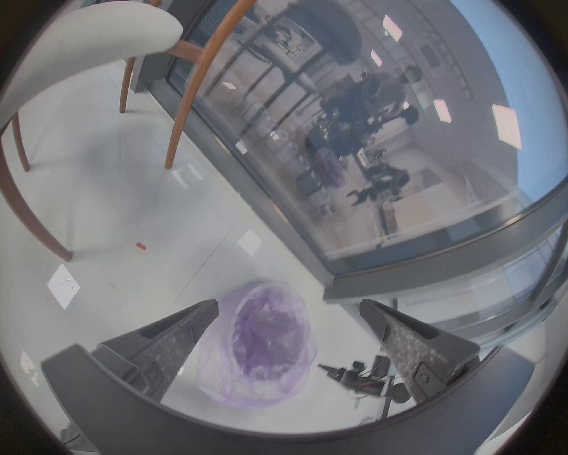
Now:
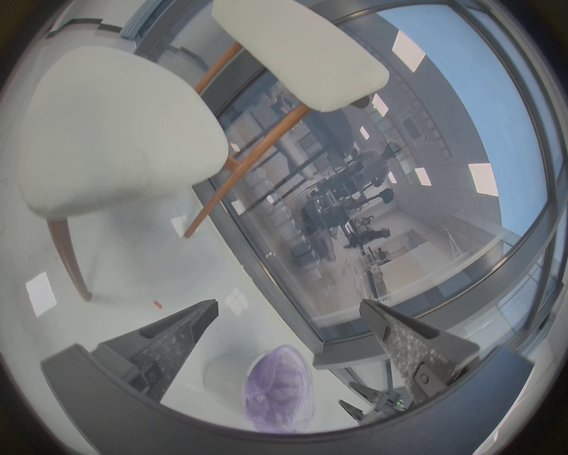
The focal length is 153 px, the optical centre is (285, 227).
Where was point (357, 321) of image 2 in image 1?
[367, 256]
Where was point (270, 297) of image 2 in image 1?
[273, 226]
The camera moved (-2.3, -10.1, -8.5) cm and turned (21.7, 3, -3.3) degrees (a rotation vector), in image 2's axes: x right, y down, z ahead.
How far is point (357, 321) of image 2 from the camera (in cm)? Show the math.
Match in image 1: (367, 256)
Lens distortion: too large to triangulate
Depth ≈ 69.4 cm
